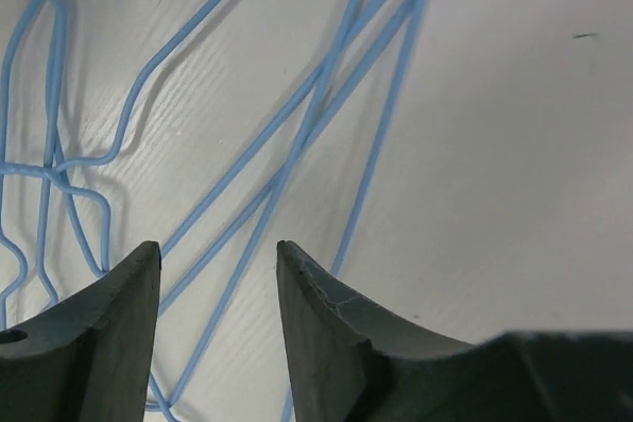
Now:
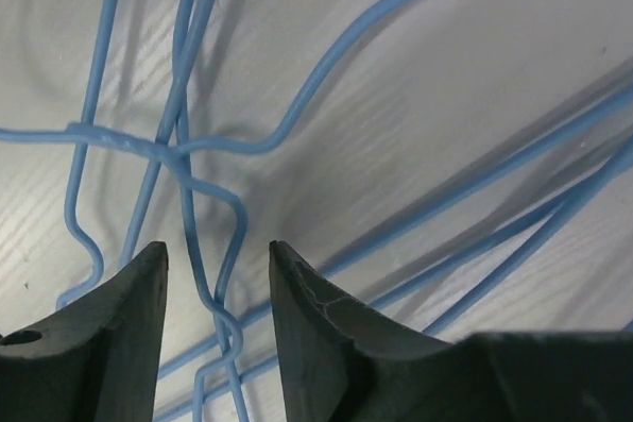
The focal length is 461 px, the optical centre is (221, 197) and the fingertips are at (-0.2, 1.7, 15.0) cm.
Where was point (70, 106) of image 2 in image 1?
out of view
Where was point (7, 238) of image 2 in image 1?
out of view
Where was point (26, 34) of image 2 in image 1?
out of view
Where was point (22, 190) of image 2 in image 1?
out of view
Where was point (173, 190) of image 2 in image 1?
[62, 200]
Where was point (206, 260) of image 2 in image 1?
[93, 249]
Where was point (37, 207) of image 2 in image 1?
out of view
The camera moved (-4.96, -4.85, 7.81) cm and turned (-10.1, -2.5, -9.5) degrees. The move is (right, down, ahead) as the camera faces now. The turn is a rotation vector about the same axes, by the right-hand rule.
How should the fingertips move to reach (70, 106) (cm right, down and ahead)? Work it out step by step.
Same point in image 1: out of view, so can't triangulate
Depth ≈ 15.4 cm
Right of the camera = (x - centre x) * depth / focal length = (70 - 221) * 15.4 / 461 = -5.0 cm
Down from the camera = (y - centre y) * depth / focal length = (106 - 197) * 15.4 / 461 = -3.0 cm
Offset = (right, down, depth) - fingertips = (-5.0, -3.0, 15.4) - (-0.2, 1.7, 15.0) = (-4.8, -4.7, 0.4) cm
Between the fingers? no
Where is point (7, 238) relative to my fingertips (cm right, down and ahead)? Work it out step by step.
Same point in image 1: out of view, so can't triangulate
Depth ≈ 18.1 cm
Right of the camera = (x - centre x) * depth / focal length = (7 - 221) * 18.1 / 461 = -8.4 cm
Down from the camera = (y - centre y) * depth / focal length = (238 - 197) * 18.1 / 461 = 1.6 cm
Offset = (right, down, depth) - fingertips = (-8.4, 1.6, 18.1) - (-0.2, 1.7, 15.0) = (-8.2, -0.1, 3.1) cm
Between the fingers? no
